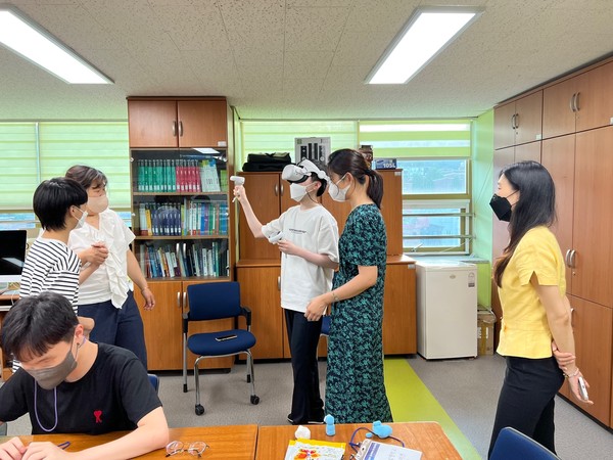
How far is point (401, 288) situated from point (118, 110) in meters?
3.39

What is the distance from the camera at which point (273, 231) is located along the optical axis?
9.12 feet

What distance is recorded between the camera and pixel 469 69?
2971mm

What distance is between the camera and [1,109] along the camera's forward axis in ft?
13.0

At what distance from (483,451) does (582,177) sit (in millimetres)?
2036

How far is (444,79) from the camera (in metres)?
3.21

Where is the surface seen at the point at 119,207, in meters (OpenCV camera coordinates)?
(-2.16, -0.26, 4.64)

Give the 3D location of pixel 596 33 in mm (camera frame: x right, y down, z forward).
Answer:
(1709, -1161, 2377)

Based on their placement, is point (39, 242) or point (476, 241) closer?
point (39, 242)

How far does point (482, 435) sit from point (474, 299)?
1528 mm

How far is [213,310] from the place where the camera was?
137 inches

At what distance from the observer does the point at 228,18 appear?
83.4 inches

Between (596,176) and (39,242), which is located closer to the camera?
(39,242)

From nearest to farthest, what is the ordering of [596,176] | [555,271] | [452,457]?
1. [452,457]
2. [555,271]
3. [596,176]

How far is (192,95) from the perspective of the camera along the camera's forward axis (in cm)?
362

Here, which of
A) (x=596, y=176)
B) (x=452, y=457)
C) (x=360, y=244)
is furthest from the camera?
(x=596, y=176)

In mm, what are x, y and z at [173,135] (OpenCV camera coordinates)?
(-1215, -861, 3672)

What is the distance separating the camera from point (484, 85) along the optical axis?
341cm

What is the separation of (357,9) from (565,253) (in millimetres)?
2440

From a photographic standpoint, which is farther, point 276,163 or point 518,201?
point 276,163

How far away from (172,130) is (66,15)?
161 cm

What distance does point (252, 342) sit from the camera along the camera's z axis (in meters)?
3.18

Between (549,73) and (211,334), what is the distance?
3.36 m
